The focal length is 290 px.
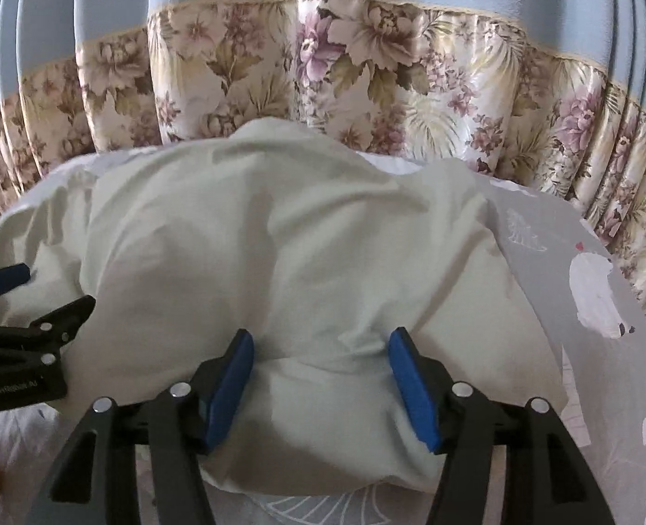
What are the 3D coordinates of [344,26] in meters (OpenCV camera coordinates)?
(0.031, -0.329, 0.296)

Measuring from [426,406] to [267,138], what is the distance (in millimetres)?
176

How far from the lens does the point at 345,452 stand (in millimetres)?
94

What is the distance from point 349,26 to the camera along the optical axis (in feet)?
0.975

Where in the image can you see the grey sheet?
(597, 373)

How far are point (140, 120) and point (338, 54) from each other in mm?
429

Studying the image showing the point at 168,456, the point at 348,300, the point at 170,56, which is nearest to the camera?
the point at 168,456

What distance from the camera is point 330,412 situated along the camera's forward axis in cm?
10.4

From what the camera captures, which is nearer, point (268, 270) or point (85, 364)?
point (85, 364)

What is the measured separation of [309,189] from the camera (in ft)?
0.555

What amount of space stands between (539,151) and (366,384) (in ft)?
1.670

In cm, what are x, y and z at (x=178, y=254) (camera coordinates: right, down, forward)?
(-7.1, -0.4, 12.8)

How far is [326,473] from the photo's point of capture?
8.9 cm

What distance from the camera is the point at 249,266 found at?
0.444 ft

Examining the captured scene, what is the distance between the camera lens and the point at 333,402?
10.7 centimetres

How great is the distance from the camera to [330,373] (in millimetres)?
117

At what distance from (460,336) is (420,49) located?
43.0cm
